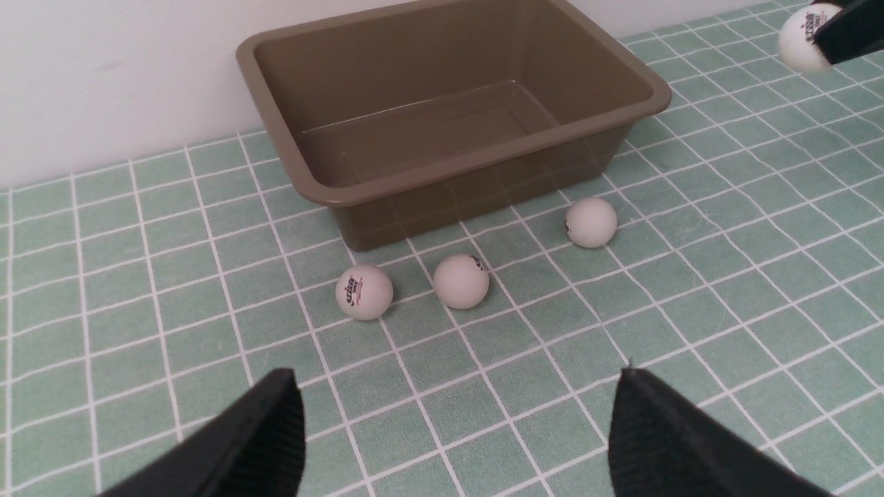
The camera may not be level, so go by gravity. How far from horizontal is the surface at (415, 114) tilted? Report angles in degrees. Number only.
3
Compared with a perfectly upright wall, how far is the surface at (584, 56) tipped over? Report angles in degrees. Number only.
10
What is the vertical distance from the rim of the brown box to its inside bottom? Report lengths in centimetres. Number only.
8.9
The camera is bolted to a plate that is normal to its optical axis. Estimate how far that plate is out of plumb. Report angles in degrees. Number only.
46
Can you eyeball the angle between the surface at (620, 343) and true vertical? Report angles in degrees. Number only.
90
